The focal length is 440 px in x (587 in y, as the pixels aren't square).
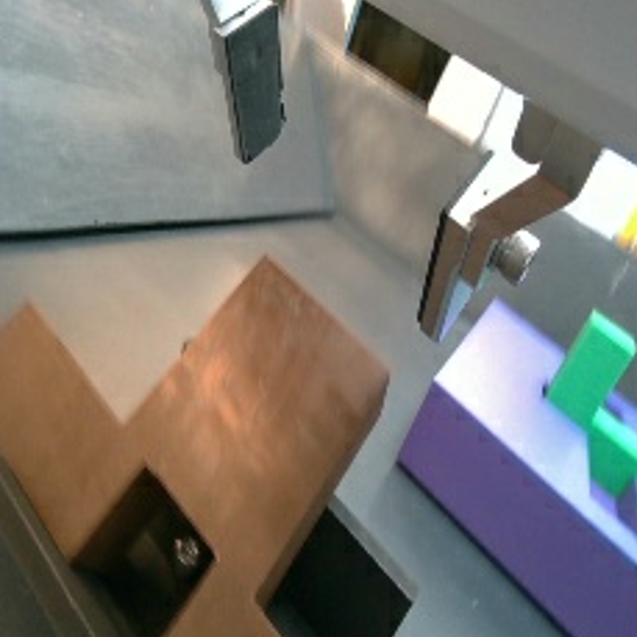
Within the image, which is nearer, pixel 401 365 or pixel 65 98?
pixel 65 98

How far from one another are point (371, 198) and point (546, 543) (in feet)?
1.347

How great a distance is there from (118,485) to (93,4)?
12.34 inches

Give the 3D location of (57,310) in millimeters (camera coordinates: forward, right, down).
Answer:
(242, -147, -4)

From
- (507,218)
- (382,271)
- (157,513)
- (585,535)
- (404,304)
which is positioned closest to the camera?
(507,218)

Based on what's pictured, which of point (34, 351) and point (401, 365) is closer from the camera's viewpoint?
point (34, 351)

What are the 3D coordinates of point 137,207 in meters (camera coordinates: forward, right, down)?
(0.332, -0.140, -0.065)

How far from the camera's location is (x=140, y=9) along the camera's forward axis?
365 mm

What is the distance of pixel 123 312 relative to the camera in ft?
0.876

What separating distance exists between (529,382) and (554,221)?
0.771 ft

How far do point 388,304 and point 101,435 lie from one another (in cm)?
36.6

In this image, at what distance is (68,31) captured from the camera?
0.306 metres

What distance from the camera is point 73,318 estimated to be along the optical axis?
24.3 cm

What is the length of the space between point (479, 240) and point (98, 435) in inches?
4.96

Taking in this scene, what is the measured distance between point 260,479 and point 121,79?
303 millimetres

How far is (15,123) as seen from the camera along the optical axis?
267 mm

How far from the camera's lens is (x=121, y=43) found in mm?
343

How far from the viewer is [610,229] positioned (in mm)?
561

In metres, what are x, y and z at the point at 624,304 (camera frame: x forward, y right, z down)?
(0.476, 0.337, -0.012)

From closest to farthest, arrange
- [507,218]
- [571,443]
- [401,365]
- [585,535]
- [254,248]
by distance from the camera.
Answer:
[507,218]
[585,535]
[571,443]
[401,365]
[254,248]

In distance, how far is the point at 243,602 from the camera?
12.3 centimetres

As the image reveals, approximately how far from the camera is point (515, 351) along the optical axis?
37.3 cm

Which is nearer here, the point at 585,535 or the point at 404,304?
the point at 585,535
